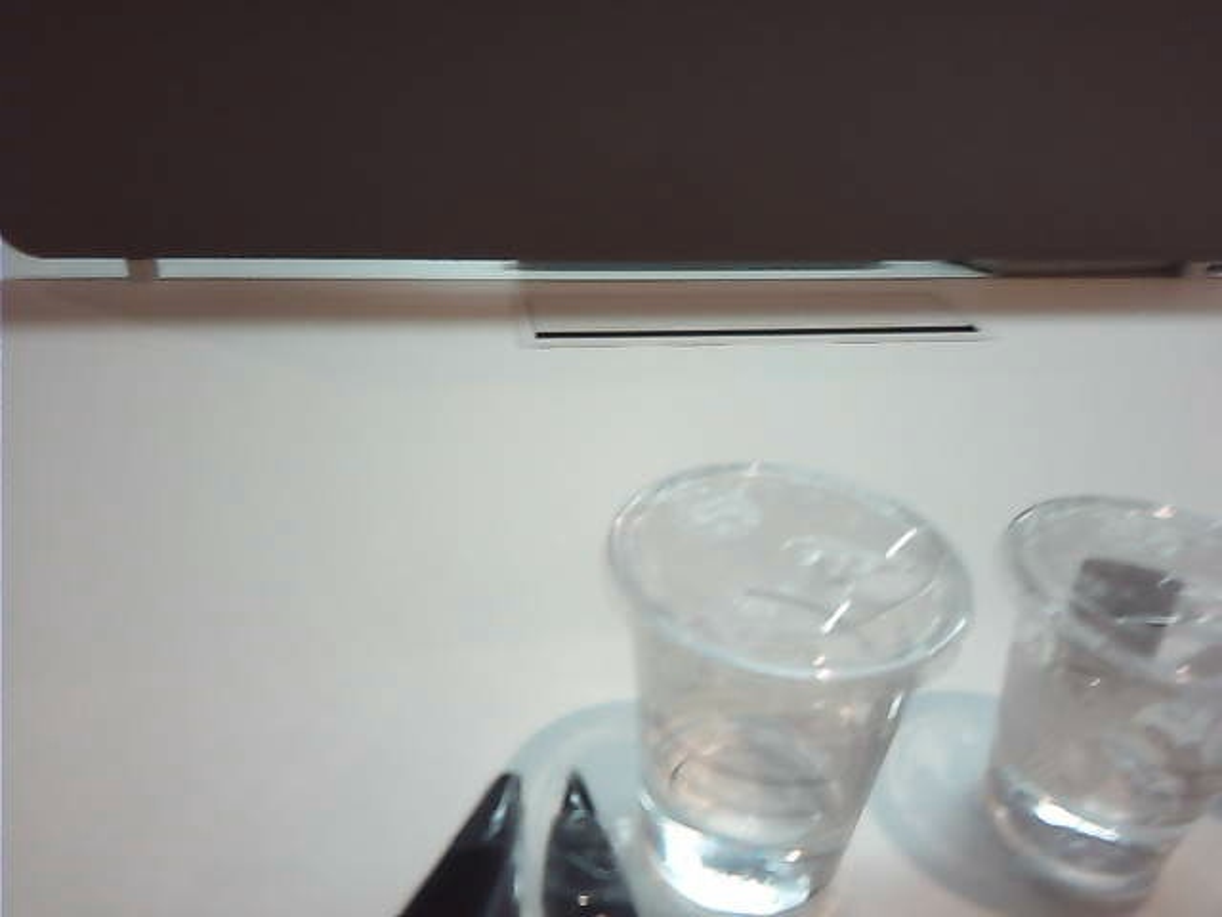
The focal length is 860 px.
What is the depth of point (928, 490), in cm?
51.2
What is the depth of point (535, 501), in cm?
48.0
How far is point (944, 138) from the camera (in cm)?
78.8
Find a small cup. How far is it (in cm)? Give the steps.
Location: (795, 600)
Edges: (640, 702), (926, 667)
Span in pixels = √((926 − 640)² + (702 − 667)²) = 288 px
Actual span ≈ 7.7 cm
Depth = focal length × actual span ÷ span in pixels = 860 × 7.7 ÷ 288 = 23.0 cm
